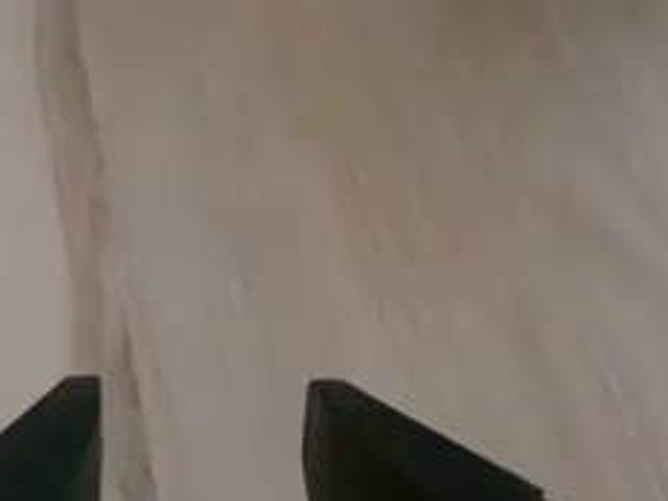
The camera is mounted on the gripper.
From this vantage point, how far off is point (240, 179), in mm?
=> Approximately 180 mm.
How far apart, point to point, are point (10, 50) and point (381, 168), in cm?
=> That's roughly 7.8 cm.
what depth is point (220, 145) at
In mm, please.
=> Close to 183 mm.
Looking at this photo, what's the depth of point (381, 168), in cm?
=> 19.4 cm.
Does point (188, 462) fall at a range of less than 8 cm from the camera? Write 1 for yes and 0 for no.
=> 0
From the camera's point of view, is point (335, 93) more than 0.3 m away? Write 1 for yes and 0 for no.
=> 0
